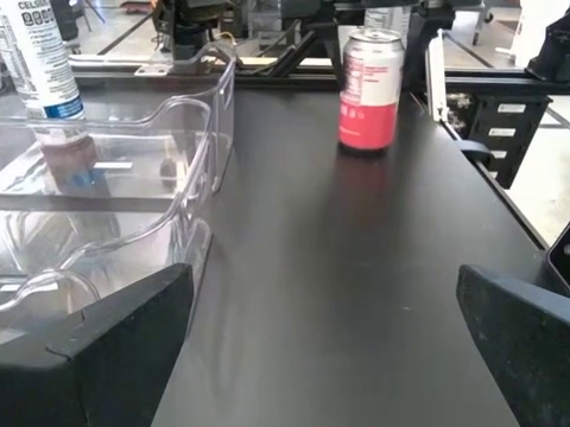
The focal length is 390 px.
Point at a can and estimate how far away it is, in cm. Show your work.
Position in the image: (375, 52)
Endpoints: (363, 152), (377, 28)
Size in pixels = √((377 − 363)² + (152 − 28)²) = 125 px
Actual size ≈ 13.3 cm
Distance from the camera = focal length × actual size ÷ size in pixels = 390 × 13.3 ÷ 125 = 41.5 cm
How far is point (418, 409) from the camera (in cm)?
22.2
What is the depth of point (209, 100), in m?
0.320
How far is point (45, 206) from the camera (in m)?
0.363
